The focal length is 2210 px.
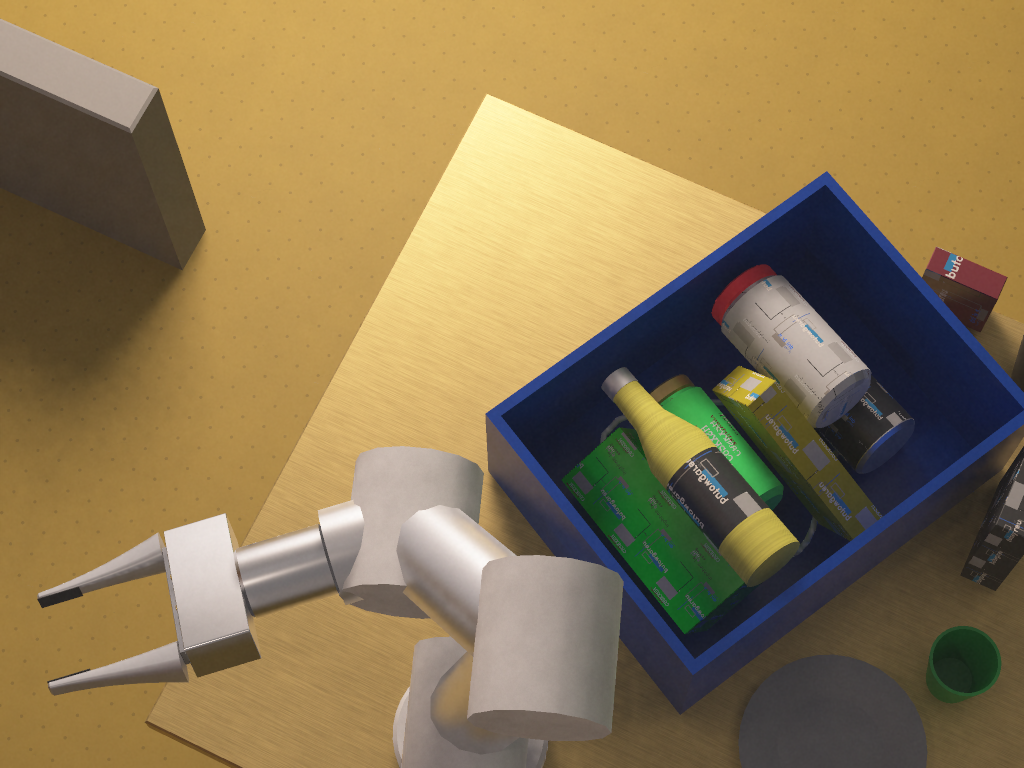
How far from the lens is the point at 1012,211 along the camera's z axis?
2944 mm

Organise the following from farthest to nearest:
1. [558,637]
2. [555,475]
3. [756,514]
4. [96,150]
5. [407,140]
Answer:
[407,140], [96,150], [555,475], [756,514], [558,637]

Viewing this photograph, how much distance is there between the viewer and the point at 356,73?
3.021 m

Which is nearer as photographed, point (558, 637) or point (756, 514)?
point (558, 637)

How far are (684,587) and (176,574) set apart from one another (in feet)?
1.563

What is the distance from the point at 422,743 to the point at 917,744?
0.471 m

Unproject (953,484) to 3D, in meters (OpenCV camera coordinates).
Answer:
(0.401, 0.091, 2.005)

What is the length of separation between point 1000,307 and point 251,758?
1.299 meters

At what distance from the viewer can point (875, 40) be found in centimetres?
303.3

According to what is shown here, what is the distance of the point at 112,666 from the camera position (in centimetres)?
180.7

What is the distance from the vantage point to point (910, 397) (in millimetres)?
2171

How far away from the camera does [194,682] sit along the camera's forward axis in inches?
81.93

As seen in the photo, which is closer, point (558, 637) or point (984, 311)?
point (558, 637)

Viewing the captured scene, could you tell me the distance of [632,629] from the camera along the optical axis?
201.4 cm

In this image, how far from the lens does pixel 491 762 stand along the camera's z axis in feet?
6.234

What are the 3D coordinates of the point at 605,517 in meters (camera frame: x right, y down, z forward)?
(0.087, 0.124, 2.060)

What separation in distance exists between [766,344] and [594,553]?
265 millimetres

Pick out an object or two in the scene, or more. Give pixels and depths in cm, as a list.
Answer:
- box (964,287): 212.4 cm
